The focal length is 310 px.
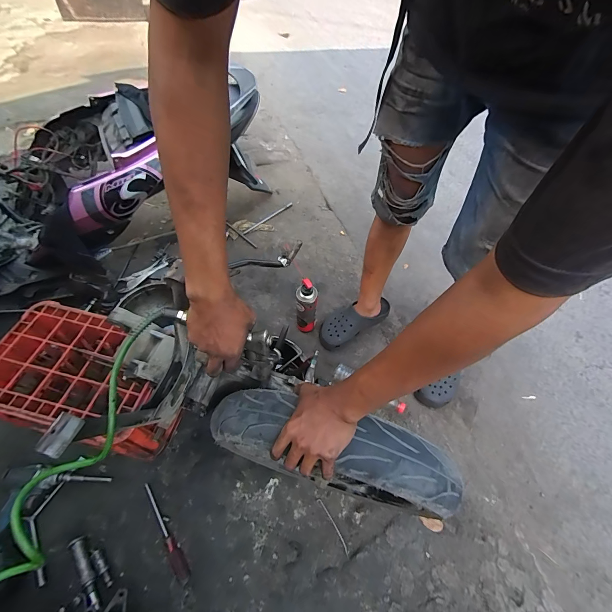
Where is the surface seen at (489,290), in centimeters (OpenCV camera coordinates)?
(14.8, -1.3, 24.6)

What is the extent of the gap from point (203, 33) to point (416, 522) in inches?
39.20

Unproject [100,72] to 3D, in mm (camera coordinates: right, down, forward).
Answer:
(-1171, -1327, 1741)

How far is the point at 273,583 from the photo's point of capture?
2.320 feet

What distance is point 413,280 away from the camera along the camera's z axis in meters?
1.206

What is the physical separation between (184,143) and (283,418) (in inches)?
14.64

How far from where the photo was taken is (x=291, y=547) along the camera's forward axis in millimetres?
752

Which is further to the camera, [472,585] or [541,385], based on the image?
[541,385]

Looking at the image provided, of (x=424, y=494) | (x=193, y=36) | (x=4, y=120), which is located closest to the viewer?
(x=193, y=36)

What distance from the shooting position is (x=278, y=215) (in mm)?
1392

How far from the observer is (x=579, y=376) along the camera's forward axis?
1.020 meters

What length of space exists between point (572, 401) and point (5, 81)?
2937 millimetres

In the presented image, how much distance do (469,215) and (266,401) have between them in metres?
0.511

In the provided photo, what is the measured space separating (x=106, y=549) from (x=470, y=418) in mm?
1027

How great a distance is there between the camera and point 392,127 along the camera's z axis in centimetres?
58.6

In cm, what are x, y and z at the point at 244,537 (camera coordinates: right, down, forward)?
(-15.1, 57.0, 75.4)

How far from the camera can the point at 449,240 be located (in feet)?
2.125

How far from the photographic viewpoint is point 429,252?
1.268 meters

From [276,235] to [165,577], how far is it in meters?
1.121

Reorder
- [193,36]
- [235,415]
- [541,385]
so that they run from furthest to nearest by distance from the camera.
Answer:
[541,385]
[235,415]
[193,36]

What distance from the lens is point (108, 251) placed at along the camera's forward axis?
1.031m

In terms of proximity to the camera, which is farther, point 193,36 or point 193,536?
point 193,536

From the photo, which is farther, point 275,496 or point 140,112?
point 140,112
